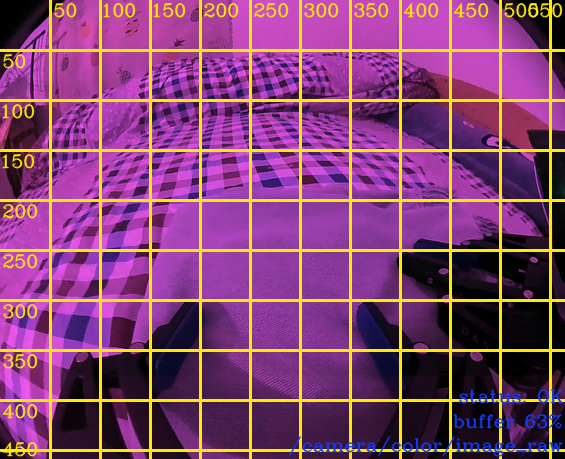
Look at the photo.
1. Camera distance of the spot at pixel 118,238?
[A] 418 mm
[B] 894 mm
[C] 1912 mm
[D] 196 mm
D
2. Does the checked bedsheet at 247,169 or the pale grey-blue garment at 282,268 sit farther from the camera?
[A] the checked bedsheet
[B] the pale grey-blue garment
A
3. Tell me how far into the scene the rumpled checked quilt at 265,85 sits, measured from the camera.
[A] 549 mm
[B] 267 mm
A
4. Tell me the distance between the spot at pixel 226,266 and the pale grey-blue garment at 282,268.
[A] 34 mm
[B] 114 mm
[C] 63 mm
A
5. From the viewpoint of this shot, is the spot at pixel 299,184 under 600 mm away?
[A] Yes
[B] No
A
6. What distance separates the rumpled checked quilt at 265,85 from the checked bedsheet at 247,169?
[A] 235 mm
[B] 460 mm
B
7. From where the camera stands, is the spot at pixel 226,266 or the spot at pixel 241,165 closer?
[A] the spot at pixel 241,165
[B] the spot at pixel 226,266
B
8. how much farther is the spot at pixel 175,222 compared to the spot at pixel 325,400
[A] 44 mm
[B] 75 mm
B
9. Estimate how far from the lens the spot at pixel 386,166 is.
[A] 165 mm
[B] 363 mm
B
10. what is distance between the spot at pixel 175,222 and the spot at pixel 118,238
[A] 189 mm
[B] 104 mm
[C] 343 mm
B
